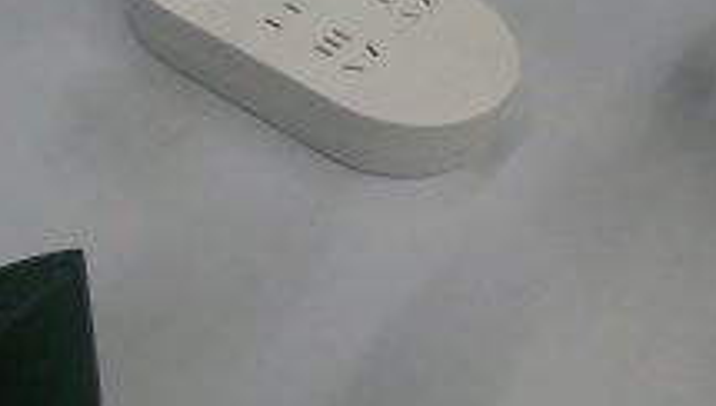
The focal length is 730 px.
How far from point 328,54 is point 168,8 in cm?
6.6

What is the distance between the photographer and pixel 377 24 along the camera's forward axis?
0.973 feet

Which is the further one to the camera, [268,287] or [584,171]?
[584,171]

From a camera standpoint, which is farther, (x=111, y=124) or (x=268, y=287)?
(x=111, y=124)

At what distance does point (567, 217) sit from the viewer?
11.32 inches

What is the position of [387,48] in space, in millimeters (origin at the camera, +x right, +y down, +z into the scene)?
(12, -61, 289)

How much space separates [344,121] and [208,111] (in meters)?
0.061

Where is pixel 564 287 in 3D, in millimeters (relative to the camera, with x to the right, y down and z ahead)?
(77, 32, 267)

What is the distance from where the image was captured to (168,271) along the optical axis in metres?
0.248

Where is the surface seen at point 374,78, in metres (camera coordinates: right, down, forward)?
(0.006, -0.047, 0.277)

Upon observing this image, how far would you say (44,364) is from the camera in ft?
0.247

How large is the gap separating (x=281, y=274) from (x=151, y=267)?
4.4 cm

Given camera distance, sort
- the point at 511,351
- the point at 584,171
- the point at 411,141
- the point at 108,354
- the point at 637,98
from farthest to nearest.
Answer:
the point at 637,98
the point at 584,171
the point at 411,141
the point at 511,351
the point at 108,354

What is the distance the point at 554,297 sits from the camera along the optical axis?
0.263m

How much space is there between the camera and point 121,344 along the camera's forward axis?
23.0 cm

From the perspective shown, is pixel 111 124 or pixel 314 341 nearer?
pixel 314 341

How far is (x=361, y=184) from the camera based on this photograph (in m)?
0.283

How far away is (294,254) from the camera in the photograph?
10.21 inches

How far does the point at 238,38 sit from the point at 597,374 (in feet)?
0.593

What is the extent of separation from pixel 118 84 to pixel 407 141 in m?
0.122

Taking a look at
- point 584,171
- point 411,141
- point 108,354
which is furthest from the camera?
point 584,171

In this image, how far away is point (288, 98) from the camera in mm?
278

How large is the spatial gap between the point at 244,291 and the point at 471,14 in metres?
0.154
